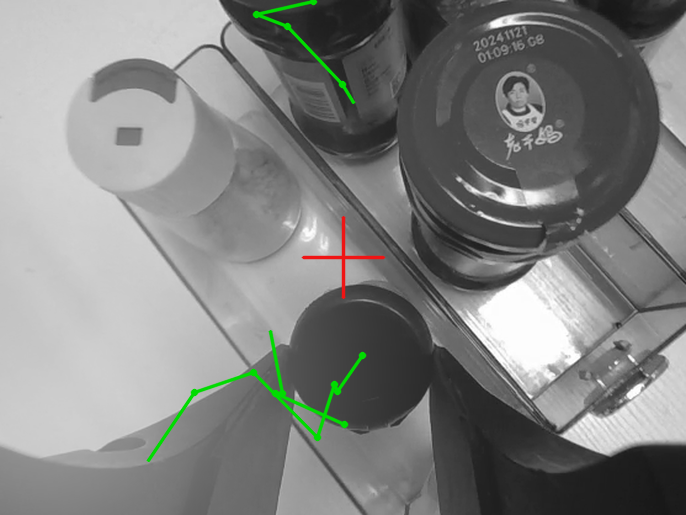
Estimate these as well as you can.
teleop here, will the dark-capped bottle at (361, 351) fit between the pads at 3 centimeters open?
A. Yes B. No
B. No
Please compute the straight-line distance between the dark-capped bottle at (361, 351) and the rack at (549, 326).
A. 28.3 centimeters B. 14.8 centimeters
B. 14.8 centimeters
